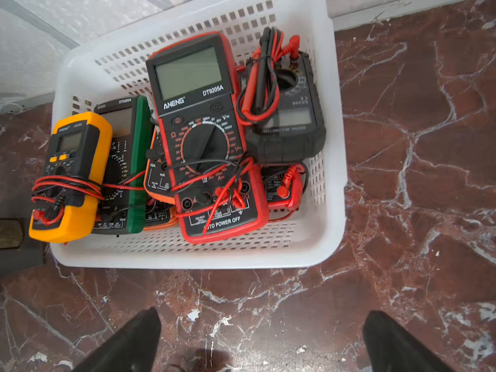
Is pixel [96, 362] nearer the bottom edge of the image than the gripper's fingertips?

yes

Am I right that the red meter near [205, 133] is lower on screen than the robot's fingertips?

no

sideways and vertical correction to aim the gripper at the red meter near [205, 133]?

left: 5.4 cm, up: 4.3 cm

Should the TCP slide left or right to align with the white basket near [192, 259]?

left

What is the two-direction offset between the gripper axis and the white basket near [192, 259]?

left: 6.9 cm, down: 6.2 cm

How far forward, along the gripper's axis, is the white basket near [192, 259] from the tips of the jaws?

10.4 cm

